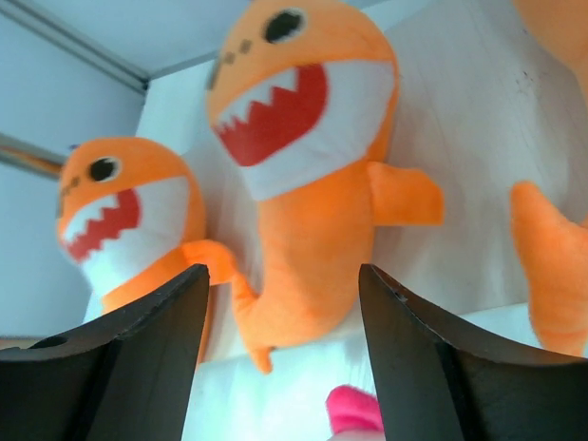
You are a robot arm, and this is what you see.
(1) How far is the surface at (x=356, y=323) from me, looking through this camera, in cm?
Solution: 22 centimetres.
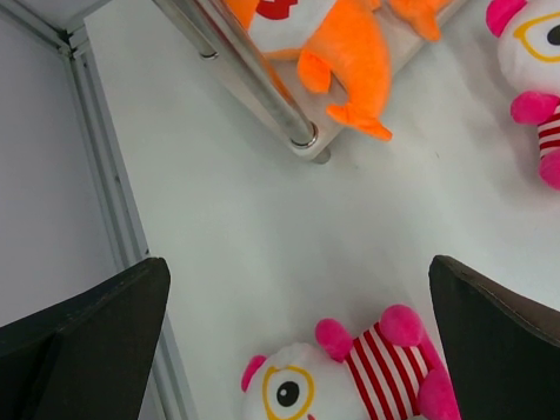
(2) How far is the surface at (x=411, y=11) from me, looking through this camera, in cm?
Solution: 43 centimetres.
